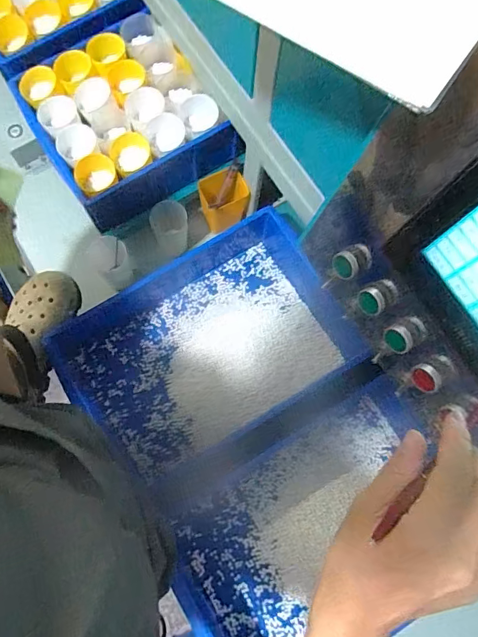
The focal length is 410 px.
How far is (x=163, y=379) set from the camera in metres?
0.660

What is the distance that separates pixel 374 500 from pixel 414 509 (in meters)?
0.024

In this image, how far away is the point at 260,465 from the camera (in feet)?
2.053

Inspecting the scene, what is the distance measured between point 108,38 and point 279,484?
767 mm

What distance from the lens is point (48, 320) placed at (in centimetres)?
59.2

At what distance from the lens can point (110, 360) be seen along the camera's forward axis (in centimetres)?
66.1

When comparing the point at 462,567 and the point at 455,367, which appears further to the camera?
the point at 455,367

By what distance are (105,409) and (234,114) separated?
516mm

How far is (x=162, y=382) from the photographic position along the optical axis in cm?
65.8

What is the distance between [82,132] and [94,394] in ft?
1.364

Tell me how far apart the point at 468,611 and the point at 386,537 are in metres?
0.638

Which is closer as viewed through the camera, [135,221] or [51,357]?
[51,357]

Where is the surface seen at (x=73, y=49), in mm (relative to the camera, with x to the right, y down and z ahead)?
(-273, -438, 696)

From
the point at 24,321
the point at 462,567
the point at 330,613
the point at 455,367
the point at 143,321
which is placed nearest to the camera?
the point at 462,567

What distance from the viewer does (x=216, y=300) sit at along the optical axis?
0.704 meters

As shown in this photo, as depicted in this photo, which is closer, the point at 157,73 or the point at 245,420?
the point at 245,420

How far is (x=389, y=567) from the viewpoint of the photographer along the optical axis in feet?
0.782

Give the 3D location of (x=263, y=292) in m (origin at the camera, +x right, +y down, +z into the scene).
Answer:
(0.039, -0.041, 0.711)

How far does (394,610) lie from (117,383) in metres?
0.510

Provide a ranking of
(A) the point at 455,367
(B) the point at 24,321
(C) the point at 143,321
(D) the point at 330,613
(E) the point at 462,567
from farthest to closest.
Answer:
(C) the point at 143,321, (B) the point at 24,321, (A) the point at 455,367, (D) the point at 330,613, (E) the point at 462,567

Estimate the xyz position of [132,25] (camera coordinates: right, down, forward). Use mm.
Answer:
(-184, -497, 736)

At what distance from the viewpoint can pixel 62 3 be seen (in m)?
0.721

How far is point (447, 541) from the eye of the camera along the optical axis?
0.230m
